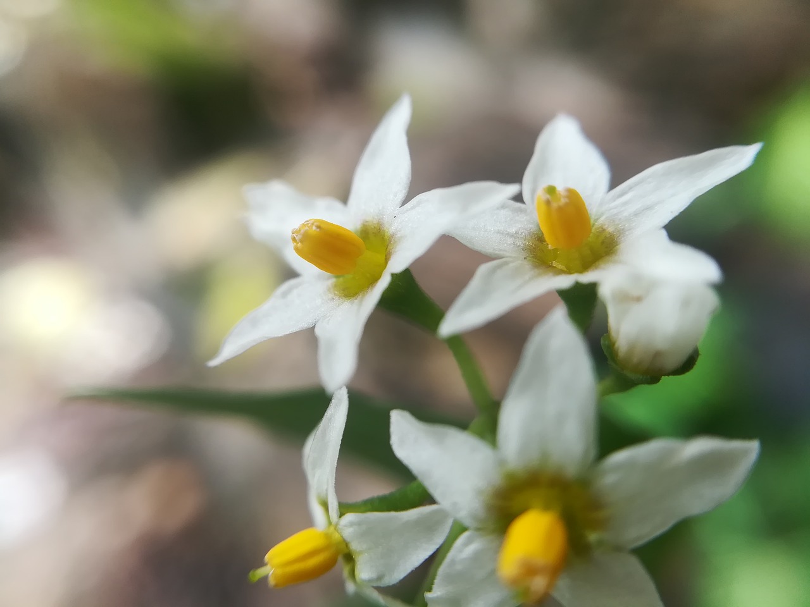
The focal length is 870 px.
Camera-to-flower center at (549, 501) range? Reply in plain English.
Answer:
Depth: 20 millimeters.
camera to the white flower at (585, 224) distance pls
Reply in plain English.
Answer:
Looks like 21 millimeters.
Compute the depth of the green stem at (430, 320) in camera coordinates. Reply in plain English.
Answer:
24 millimeters from the camera.
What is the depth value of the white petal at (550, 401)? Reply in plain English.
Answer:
Its depth is about 18 millimeters.
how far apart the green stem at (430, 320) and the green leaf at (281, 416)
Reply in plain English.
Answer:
Close to 6 millimeters.
